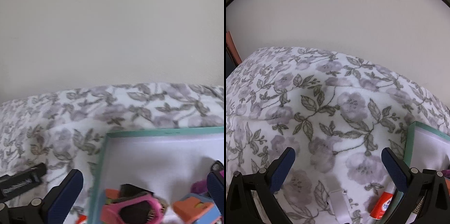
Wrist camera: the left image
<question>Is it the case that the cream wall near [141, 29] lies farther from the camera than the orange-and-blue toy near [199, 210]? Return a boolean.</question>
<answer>true</answer>
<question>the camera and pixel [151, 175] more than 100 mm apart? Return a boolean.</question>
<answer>true</answer>
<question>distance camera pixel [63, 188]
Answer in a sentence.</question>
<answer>In camera coordinates, pixel [63, 188] has a depth of 8.2 cm.</answer>
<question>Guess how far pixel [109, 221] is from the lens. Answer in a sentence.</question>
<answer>The camera sees pixel [109, 221] at a depth of 16.1 cm.</answer>
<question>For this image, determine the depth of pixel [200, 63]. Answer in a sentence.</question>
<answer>Pixel [200, 63] is at a depth of 29.3 cm.</answer>
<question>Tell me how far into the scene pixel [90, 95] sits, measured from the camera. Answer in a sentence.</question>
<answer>The z-distance from the camera to pixel [90, 95] is 40.8 cm.</answer>
